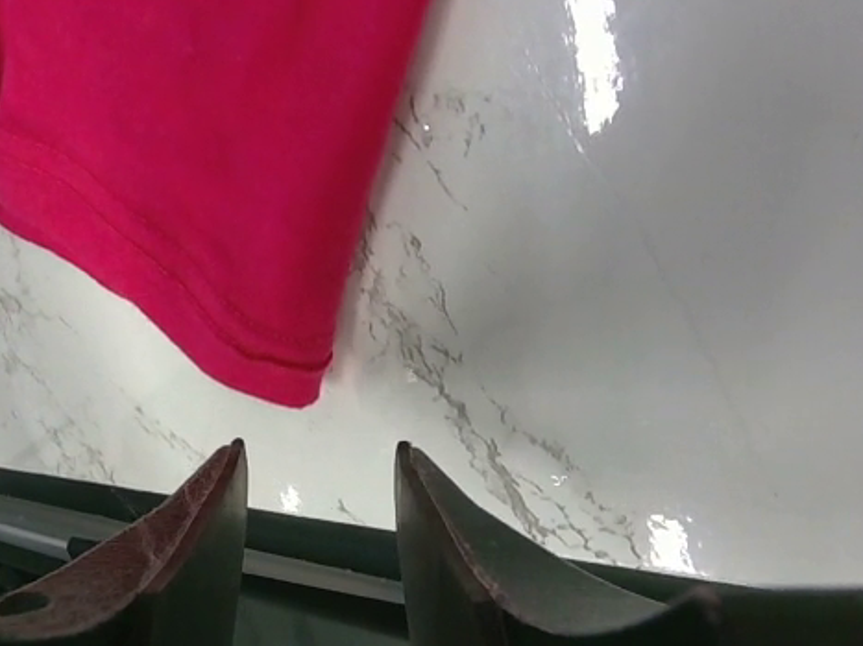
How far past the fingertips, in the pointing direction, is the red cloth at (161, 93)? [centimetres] 6.8 cm forward.
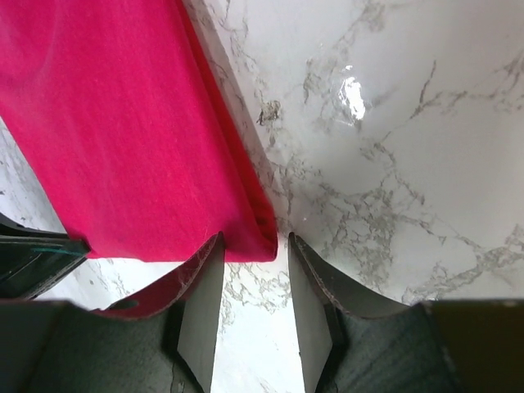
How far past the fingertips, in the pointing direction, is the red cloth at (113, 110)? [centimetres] 6.6 cm forward.
